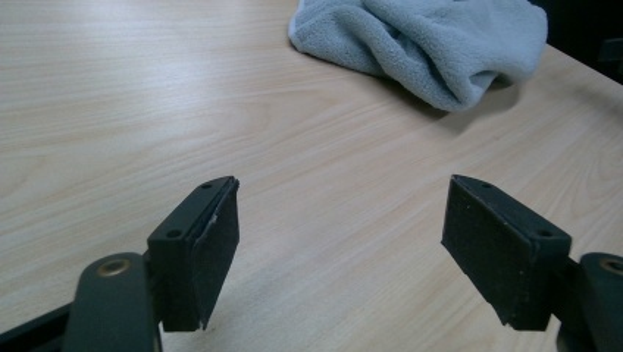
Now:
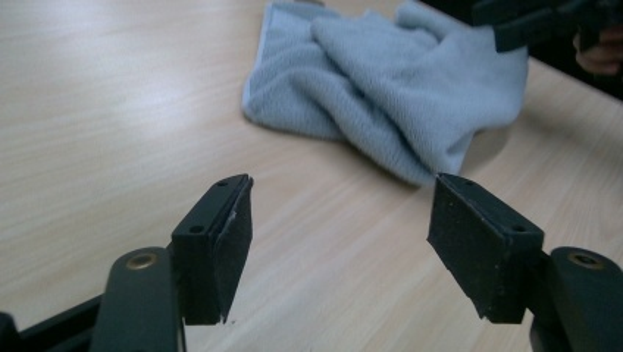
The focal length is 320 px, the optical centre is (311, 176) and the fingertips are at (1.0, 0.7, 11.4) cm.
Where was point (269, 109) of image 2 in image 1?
[314, 37]
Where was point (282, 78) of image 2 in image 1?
[327, 12]
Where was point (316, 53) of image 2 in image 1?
out of view
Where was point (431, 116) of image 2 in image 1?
[458, 48]
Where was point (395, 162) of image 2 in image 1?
[424, 86]
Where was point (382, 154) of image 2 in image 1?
[412, 79]
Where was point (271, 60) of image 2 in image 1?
[314, 5]
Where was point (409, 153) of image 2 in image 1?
[436, 78]
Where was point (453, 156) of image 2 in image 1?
[475, 85]
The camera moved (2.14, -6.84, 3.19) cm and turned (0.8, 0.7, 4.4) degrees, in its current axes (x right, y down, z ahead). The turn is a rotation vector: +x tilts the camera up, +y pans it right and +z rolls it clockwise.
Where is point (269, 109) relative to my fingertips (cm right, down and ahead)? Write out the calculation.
In image 1: (314, 37)
Lens distortion: small
With the camera's turn undone = (314, 37) rotated by (-0.8, -0.7, -4.4) degrees = (300, 43)
Shift in y = 43 − 109 = -66 px
Pixels from centre = 43 − 176 = -133 px
Depth = (focal length × move down − pixels from centre × move ahead) / shift = (320 × (-6.84) − (-133) × 3.19) / (-66) = (-2188.8 − (-424.27)) / (-66) = -1764.53 / (-66) = 26.7 cm
Right of the camera = (x − centre x) × depth / focal length = (269 − 311) × 26.7 / 320 = -3.5 cm
Down from the camera = (y − centre y) × depth / focal length = (109 − 176) × 26.7 / 320 = -5.6 cm
Offset = (right, down, depth) − fingertips = (-3.5, -5.6, 26.7) − (1.0, 0.7, 11.4) = (-4.5, -6.3, 15.3) cm
If I closed now, would that point be between the fingertips? no
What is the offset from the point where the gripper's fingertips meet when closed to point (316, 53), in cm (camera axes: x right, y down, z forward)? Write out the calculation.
In image 1: out of view, so can't triangulate
Depth ≈ 31.0 cm
Right of the camera = (x − centre x) × depth / focal length = (316 − 311) × 31.0 / 320 = 0.5 cm
Down from the camera = (y − centre y) × depth / focal length = (53 − 176) × 31.0 / 320 = -11.9 cm
Offset = (right, down, depth) − fingertips = (0.5, -11.9, 31.0) − (1.0, 0.7, 11.4) = (-0.5, -12.6, 19.6) cm
If I closed now, would that point be between the fingertips? no
